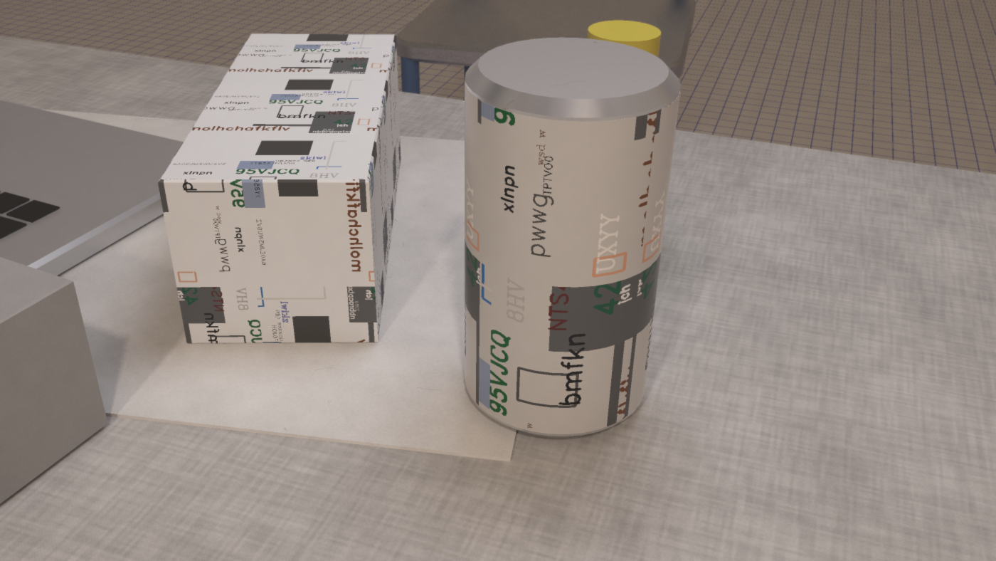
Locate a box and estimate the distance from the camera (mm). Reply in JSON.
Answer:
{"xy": [288, 194], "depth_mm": 344}

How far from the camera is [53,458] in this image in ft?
1.031

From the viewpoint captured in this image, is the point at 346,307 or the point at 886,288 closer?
the point at 346,307

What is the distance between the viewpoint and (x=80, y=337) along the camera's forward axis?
12.28 inches

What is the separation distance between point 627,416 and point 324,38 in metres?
0.262

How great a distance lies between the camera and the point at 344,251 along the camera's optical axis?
0.357 m

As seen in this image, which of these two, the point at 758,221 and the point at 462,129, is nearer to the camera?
the point at 758,221

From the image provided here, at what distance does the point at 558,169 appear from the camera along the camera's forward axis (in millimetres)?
276

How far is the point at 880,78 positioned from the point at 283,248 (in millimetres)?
2715

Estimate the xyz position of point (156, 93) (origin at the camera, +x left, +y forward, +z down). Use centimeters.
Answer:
(21.9, 61.7, -12.0)

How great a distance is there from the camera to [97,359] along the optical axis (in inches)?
14.42

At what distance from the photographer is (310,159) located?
0.357 m

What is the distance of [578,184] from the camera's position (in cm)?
27.8

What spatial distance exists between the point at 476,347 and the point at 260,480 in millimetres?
83

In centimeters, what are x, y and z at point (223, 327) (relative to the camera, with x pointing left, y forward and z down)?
(10.6, 37.2, 1.8)

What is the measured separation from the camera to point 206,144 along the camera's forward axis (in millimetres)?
367

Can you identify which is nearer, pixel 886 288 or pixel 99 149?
pixel 886 288

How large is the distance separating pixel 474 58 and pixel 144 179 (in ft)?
3.275
